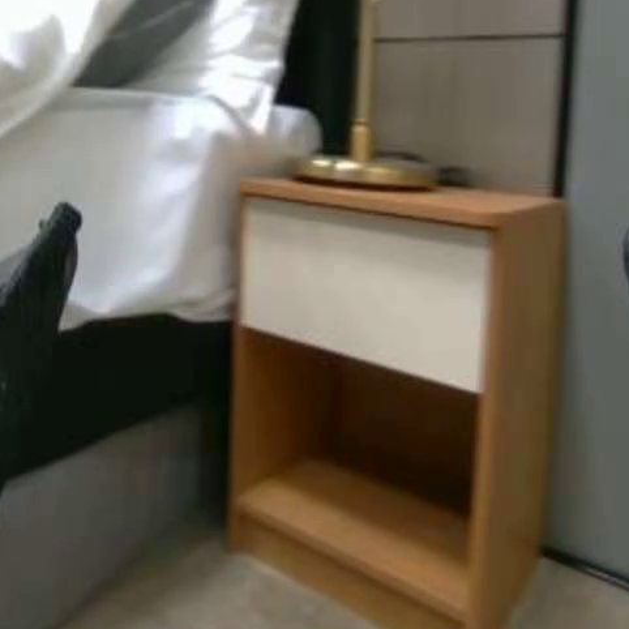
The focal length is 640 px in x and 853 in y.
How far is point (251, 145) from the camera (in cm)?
87.0
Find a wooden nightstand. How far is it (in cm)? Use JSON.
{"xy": [396, 341], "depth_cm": 74.8}
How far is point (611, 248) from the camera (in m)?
0.884
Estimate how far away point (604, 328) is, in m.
0.891
